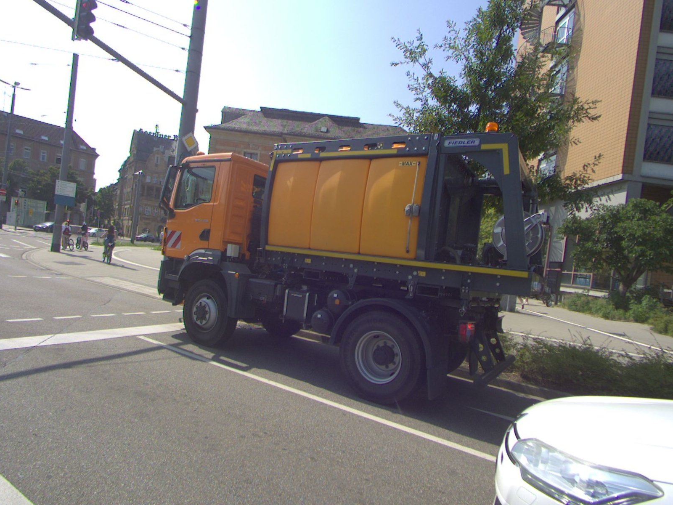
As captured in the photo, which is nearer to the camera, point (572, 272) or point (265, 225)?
point (265, 225)

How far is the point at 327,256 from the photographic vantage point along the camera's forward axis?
533 centimetres

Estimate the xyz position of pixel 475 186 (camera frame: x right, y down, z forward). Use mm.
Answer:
(2139, -981, 6590)

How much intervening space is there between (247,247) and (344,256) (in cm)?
228

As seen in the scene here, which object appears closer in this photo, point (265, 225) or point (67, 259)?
point (265, 225)

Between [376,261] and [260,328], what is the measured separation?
458cm

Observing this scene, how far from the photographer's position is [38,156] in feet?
251

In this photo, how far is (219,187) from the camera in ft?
21.4

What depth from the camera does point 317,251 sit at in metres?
5.42

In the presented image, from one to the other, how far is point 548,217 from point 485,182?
1.58 m

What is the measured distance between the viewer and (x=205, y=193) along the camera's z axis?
6.58 metres

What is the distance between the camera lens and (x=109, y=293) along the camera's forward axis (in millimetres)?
10770

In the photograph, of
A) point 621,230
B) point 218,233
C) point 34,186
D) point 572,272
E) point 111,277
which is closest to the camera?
point 218,233

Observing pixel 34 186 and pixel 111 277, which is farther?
pixel 34 186

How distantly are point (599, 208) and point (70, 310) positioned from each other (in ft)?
30.3

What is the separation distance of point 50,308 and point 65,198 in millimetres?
17659

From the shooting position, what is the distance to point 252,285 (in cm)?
606

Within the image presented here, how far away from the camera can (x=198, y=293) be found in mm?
6597

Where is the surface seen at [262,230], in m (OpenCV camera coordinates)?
(-1.26, -0.35, 6.94)

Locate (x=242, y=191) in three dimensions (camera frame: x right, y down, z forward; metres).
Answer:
(-1.53, -0.95, 6.71)

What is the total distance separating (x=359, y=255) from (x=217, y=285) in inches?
99.7

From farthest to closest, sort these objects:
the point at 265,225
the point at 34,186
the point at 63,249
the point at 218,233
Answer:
the point at 34,186 → the point at 63,249 → the point at 265,225 → the point at 218,233

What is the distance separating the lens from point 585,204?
259 inches
